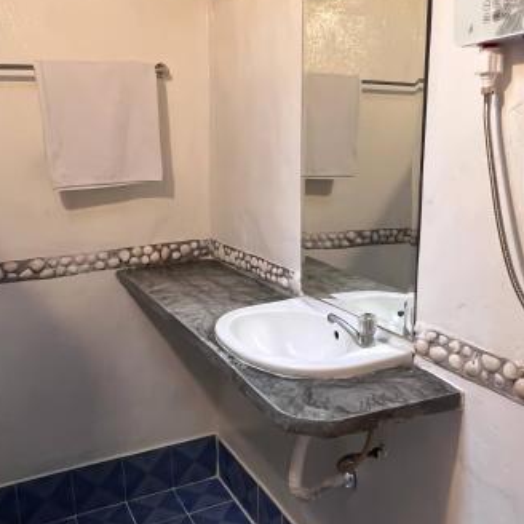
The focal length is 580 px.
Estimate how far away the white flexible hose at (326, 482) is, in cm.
133.5
